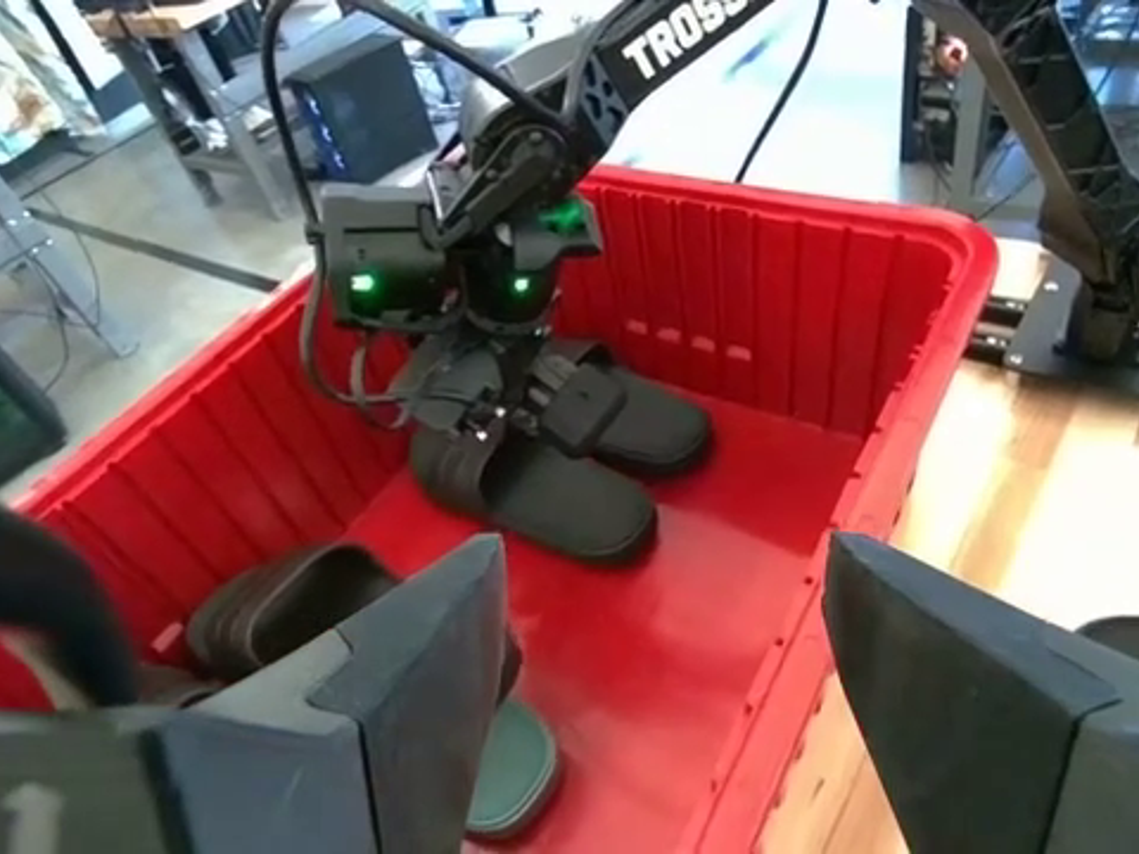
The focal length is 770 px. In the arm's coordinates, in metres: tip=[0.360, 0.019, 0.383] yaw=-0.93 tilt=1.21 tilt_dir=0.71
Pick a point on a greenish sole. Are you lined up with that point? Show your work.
Greenish sole: pixel (511, 765)
Going straight down, the gripper lands: below the picture
Offset right in the picture ~ -0.123 m
Offset up in the picture ~ 0.148 m
Picture right, in the arm's axes = (cos(yaw), sin(yaw)) = (cos(-0.93), sin(-0.93)) = (0.598, -0.802)
Picture up, in the arm's axes = (-sin(yaw), cos(yaw)) = (0.802, 0.598)
Move = offset right * picture right + offset up * picture up = -0.123 * (0.598, -0.802) + 0.148 * (0.802, 0.598) = (0.045, 0.187) m
Target = tip + move = (0.360, 0.019) + (0.045, 0.187) = (0.405, 0.206) m
Length of the move = sqrt(0.045**2 + 0.187**2) = 0.192 m
Lined up (within 0.02 m)? 0.192 >= 0.02, so no
